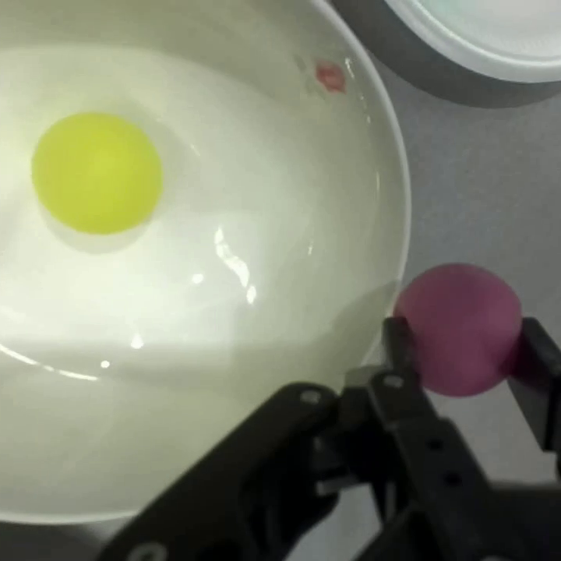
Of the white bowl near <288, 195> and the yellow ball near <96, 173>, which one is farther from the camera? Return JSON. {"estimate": "white bowl"}
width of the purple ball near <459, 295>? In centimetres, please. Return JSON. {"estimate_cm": 3.6}
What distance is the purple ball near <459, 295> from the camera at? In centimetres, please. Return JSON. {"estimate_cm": 16.3}
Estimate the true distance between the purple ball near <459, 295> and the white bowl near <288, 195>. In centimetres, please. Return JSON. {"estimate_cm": 9.1}
